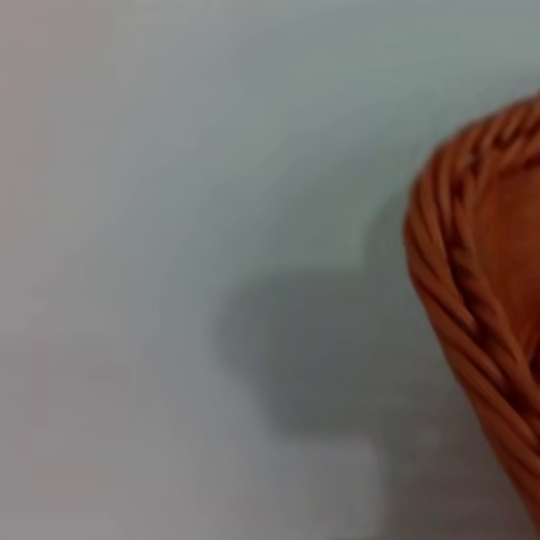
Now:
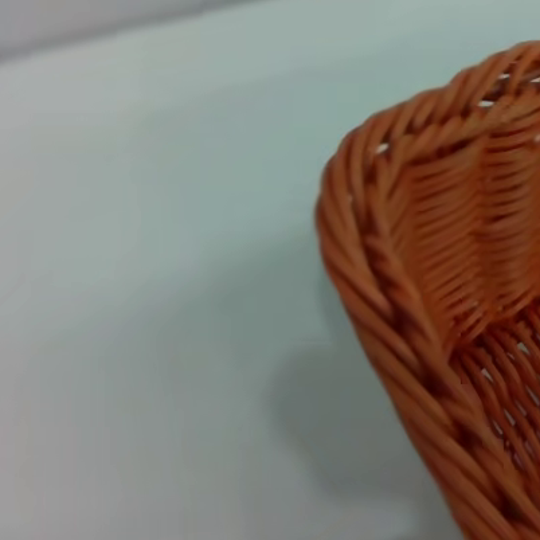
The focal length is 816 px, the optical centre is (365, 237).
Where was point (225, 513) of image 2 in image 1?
[246, 338]
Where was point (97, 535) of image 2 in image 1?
[108, 325]
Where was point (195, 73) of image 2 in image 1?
out of view
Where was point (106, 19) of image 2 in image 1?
out of view
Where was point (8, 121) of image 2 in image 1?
out of view
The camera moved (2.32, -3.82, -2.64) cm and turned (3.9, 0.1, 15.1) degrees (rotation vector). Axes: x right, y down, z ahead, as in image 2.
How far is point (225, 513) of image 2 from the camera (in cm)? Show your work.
Match in image 1: (246, 338)
Lens distortion: small
Without the rotation = (246, 338) rotated by (-3.9, -0.1, -15.1) degrees = (281, 423)
Disparity in y = 423 - 513 = -90 px
Pixels from centre = 423 - 237 = 186 px
Depth = (focal length × move down - pixels from centre × move ahead) / disparity = (816 × (-3.82) - 186 × (-2.64)) / (-90) = (-3117.12 - (-491.04)) / (-90) = -2626.08 / (-90) = 29.2 cm
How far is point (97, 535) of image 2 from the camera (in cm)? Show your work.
Match in image 1: (108, 325)
Lens distortion: small
Without the rotation = (108, 325) rotated by (-3.9, -0.1, -15.1) degrees = (143, 446)
Disparity in y = 446 - 535 = -89 px
Pixels from centre = 446 - 237 = 209 px
Depth = (focal length × move down - pixels from centre × move ahead) / disparity = (816 × (-3.82) - 209 × (-2.64)) / (-89) = (-3117.12 - (-551.76)) / (-89) = -2565.36 / (-89) = 28.8 cm
